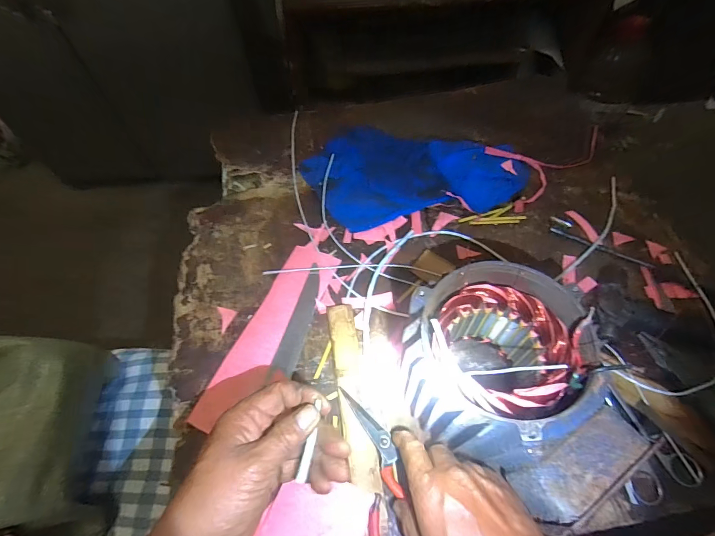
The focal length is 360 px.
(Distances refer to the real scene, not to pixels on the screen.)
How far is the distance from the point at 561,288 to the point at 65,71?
156.5 centimetres

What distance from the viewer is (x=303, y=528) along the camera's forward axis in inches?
13.83

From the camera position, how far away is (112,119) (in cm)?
130.8

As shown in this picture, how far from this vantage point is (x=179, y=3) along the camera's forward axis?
1250 mm

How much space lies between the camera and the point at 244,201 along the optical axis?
23.62 inches

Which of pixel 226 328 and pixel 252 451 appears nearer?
pixel 252 451

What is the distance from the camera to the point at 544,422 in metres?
0.259

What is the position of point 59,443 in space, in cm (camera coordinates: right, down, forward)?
(-38.4, 22.6, 46.5)

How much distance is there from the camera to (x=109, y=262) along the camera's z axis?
50.01 inches

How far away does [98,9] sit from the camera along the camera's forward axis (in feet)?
3.694

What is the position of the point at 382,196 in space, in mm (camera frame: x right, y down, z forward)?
(40, -116, 584)

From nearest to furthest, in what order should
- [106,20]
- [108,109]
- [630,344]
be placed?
[630,344] → [106,20] → [108,109]

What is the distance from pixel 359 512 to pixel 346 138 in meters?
0.570

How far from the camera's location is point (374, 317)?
48.0 cm

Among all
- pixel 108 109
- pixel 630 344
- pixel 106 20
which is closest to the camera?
pixel 630 344

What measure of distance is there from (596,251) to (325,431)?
0.444m

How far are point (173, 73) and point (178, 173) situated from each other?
37.1 centimetres

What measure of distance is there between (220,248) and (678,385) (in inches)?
23.85

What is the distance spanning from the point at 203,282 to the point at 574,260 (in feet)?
1.719

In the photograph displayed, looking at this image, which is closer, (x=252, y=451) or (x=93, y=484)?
(x=252, y=451)

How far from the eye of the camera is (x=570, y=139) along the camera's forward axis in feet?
2.152

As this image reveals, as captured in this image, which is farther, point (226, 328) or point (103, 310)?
point (103, 310)

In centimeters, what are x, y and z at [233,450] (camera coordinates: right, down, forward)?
(-9.0, 13.3, 26.2)
